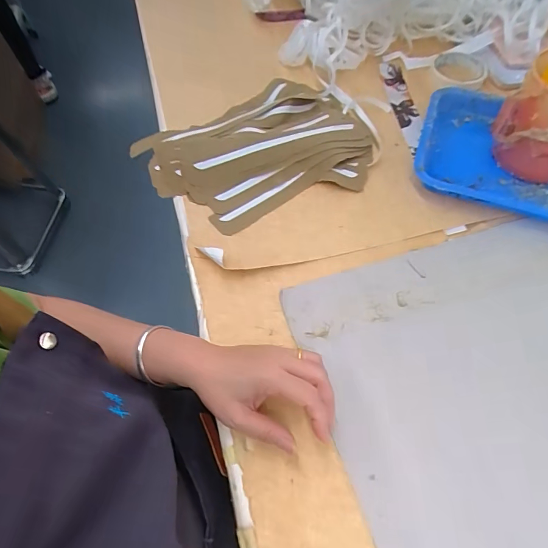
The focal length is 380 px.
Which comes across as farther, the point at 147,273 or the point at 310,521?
the point at 147,273

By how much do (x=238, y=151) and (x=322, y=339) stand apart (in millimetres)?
266

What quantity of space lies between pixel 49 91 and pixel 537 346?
74.79 inches

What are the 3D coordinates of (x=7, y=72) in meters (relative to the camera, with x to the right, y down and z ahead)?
(-0.833, -0.628, 1.192)

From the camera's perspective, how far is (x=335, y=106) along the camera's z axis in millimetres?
584

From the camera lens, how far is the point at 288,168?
515mm

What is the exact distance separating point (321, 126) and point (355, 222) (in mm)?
156

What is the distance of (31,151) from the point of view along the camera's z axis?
113.2 centimetres

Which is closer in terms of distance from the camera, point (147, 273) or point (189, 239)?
point (189, 239)

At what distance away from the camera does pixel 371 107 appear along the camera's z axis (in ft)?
1.912

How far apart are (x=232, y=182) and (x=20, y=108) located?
42.08 inches

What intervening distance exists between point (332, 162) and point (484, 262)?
0.228m

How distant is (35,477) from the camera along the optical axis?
0.201m

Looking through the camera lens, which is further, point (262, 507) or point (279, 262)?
point (279, 262)

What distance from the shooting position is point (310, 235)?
0.475m

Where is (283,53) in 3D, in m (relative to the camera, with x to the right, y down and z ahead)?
(0.016, -0.378, 0.657)

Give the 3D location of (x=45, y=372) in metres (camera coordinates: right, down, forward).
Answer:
(-0.157, 0.068, 0.262)

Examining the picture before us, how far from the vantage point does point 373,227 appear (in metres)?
0.478

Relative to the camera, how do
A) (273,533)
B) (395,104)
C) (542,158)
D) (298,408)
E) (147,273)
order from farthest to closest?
(147,273) → (395,104) → (542,158) → (298,408) → (273,533)

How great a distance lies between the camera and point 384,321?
41.7 centimetres

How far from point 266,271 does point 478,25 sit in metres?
0.583

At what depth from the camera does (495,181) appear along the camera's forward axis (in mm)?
518

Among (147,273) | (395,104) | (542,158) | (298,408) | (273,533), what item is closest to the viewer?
(273,533)
